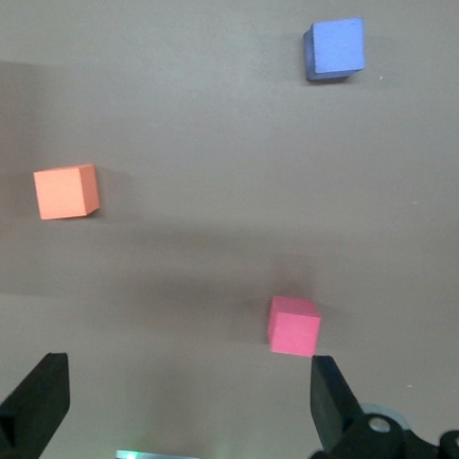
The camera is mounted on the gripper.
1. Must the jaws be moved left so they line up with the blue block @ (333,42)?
nope
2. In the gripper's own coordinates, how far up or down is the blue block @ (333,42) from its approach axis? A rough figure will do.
up 23 centimeters
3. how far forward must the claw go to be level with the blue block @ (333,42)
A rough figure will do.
34 centimeters
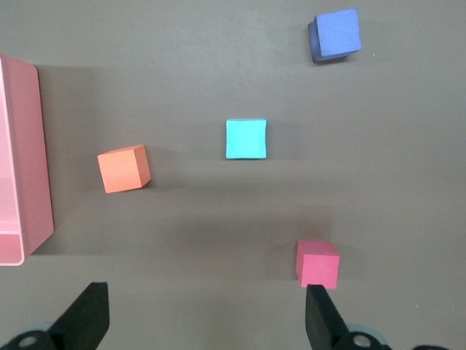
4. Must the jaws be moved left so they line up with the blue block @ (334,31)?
nope
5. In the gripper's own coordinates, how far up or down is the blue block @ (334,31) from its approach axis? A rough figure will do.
up 23 centimeters
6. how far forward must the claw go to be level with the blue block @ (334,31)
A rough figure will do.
34 centimeters
